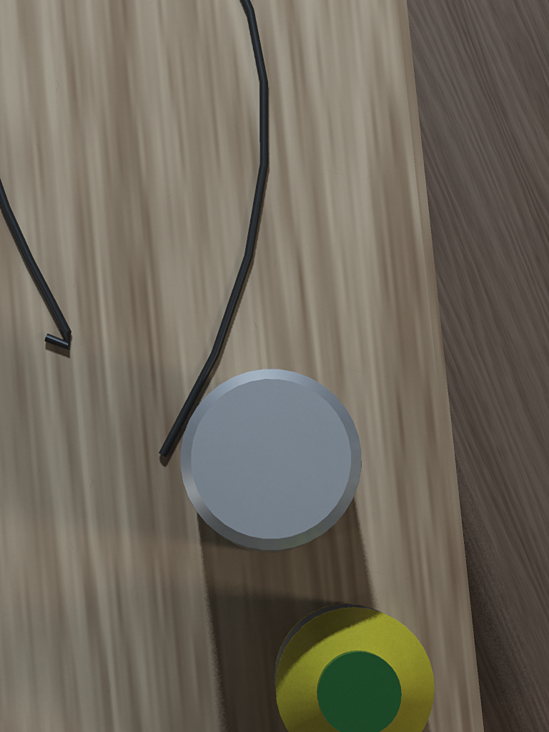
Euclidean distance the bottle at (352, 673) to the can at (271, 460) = 8.2 centimetres
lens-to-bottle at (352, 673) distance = 69.1 centimetres
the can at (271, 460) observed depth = 69.8 centimetres
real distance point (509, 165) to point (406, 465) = 68.3 centimetres
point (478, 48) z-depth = 147.3 centimetres
